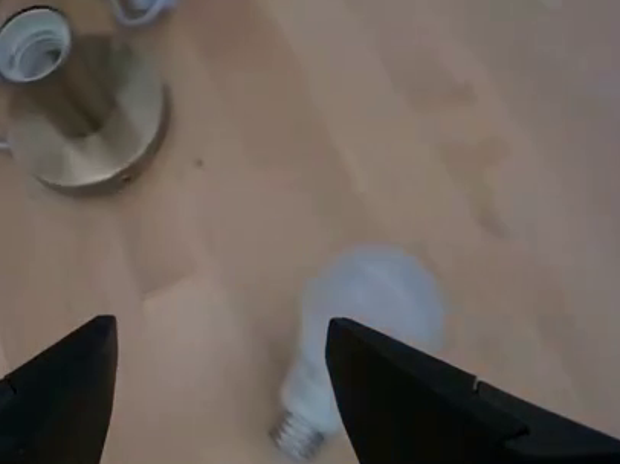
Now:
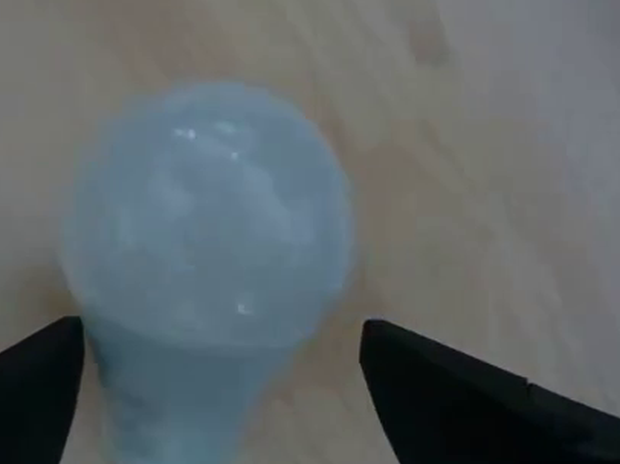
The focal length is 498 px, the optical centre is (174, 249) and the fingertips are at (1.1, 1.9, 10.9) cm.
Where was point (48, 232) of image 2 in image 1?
[269, 297]
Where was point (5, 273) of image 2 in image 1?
[243, 318]
